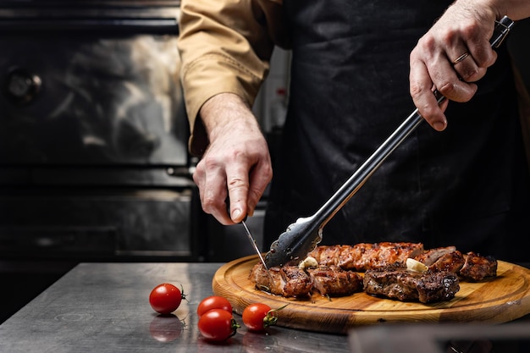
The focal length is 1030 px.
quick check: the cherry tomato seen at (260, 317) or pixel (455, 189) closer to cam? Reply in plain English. the cherry tomato seen at (260, 317)
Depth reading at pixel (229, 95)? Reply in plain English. 1.49 m from the camera.
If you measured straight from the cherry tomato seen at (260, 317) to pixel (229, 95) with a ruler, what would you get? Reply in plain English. Roughly 0.47 m.
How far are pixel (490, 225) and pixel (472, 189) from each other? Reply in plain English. It's about 0.06 m.
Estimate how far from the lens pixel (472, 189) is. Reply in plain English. Looks like 1.53 m.
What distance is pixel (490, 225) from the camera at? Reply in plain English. Depth: 1.51 m.
